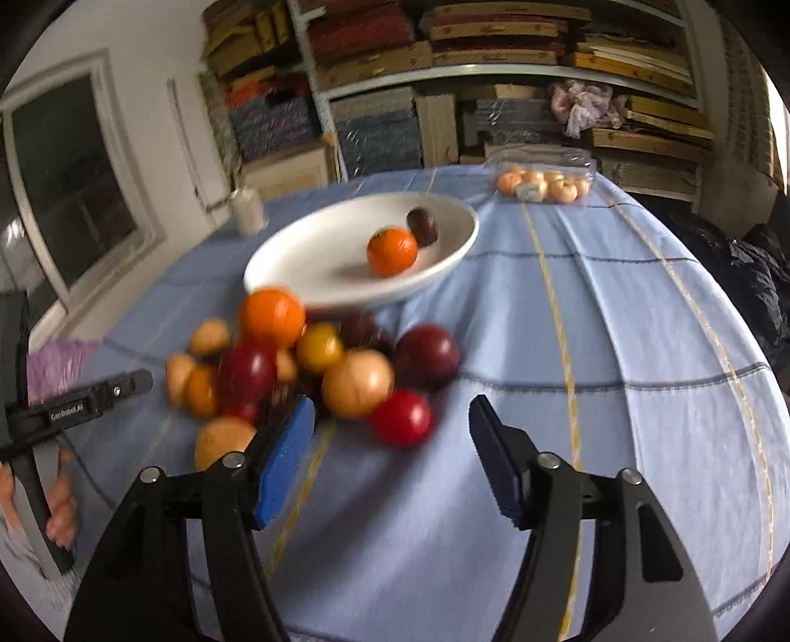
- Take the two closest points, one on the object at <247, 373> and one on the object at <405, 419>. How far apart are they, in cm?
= 6.3
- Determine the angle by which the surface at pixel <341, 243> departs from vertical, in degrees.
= 85
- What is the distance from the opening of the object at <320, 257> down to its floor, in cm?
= 3.3
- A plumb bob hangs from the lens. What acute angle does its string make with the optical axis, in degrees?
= 50
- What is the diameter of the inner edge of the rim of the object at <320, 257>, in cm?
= 25.1
